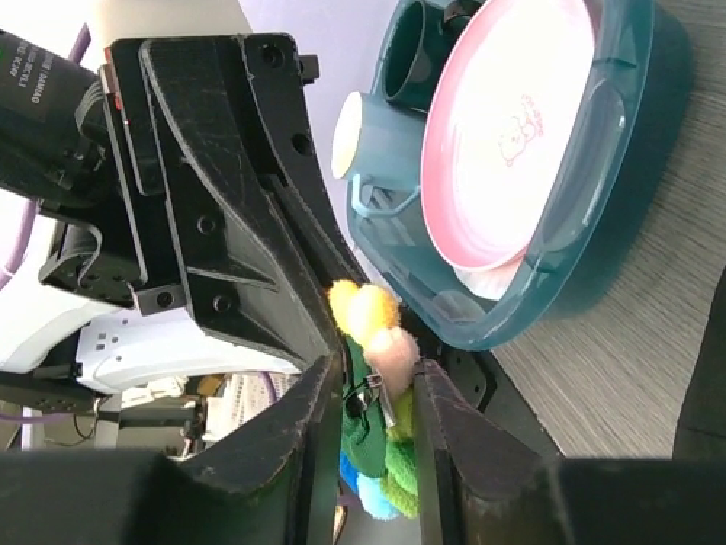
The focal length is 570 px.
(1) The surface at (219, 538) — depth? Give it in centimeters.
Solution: Approximately 4.7 centimeters
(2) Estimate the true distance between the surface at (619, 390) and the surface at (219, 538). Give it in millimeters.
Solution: Approximately 325 millimeters
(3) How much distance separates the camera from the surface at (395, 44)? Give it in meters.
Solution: Approximately 0.548 meters
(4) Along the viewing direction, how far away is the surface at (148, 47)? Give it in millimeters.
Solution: Approximately 185 millimeters
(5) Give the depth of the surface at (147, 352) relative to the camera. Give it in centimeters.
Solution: Approximately 48.6 centimeters
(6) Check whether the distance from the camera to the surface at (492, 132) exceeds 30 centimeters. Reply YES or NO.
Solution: YES
